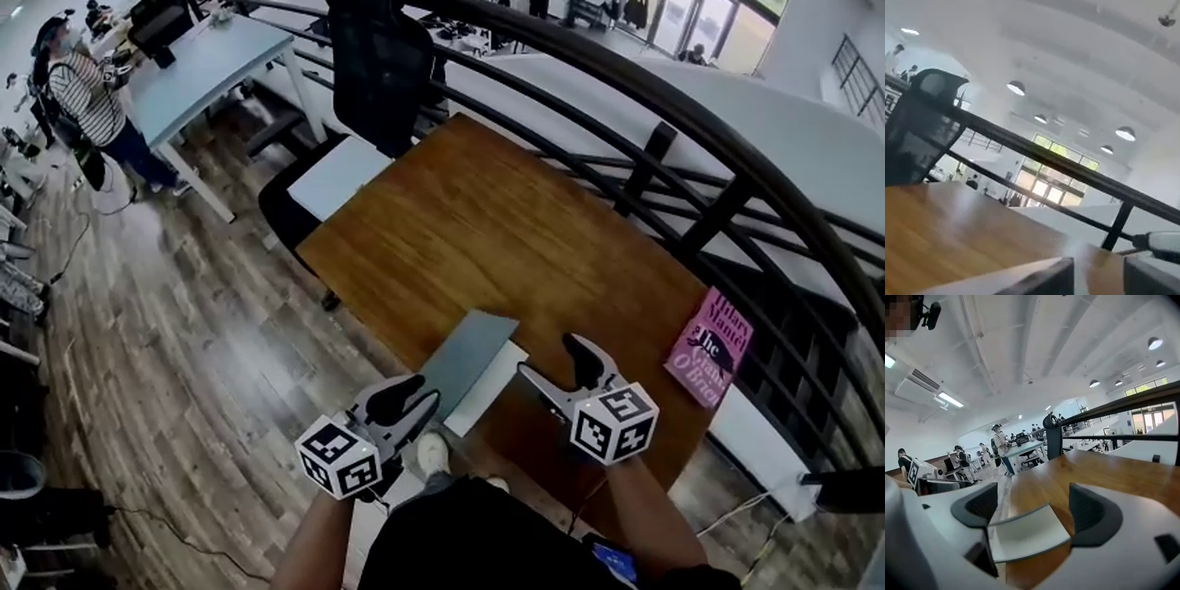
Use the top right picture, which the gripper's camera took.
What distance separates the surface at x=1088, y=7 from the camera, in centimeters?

The depth is 289.1 cm.

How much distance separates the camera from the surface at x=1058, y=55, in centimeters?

Its depth is about 459.8 cm.

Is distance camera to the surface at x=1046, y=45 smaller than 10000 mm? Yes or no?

Yes.

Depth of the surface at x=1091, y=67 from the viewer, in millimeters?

Its depth is about 4292 mm.

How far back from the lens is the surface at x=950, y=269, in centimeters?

It's 29.4 cm away.

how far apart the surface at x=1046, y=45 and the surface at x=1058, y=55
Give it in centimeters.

Around 39.1 cm.

